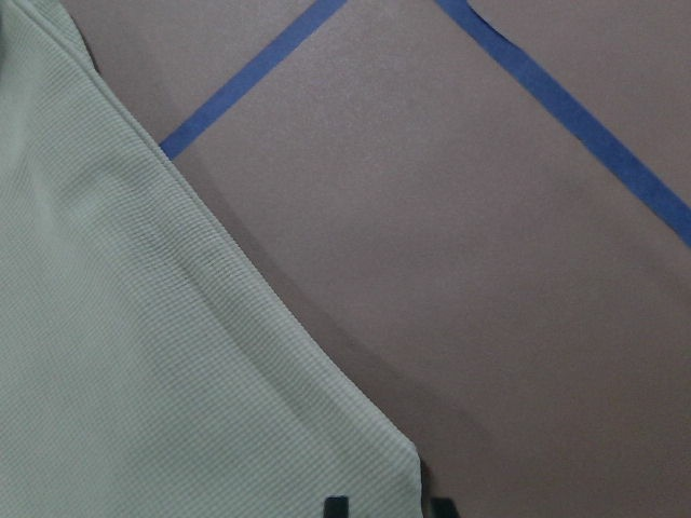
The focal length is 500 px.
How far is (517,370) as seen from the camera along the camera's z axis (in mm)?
177

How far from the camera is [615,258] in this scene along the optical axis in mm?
175

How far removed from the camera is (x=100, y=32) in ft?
0.781

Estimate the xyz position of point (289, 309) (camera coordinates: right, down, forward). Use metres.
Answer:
(-0.023, 0.021, 0.197)

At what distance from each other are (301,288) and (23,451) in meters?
0.135

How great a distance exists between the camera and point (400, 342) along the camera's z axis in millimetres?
187

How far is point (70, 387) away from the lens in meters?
0.202

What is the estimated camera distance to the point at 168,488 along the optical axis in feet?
0.612

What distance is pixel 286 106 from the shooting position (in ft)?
0.692

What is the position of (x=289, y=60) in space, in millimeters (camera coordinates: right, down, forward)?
(-24, -84, 214)

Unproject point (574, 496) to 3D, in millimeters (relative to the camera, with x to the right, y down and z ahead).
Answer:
(76, 80, 167)

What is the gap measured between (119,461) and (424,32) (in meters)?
0.208

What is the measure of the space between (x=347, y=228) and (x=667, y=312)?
0.117m

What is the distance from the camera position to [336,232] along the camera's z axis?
19.8 cm

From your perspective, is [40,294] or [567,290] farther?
[40,294]

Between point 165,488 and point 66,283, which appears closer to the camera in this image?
point 165,488

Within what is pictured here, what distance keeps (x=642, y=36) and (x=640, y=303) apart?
0.099 meters

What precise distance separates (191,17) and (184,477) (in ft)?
0.645

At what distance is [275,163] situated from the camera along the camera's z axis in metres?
0.208

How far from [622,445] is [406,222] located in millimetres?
106

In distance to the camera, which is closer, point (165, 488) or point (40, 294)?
point (165, 488)
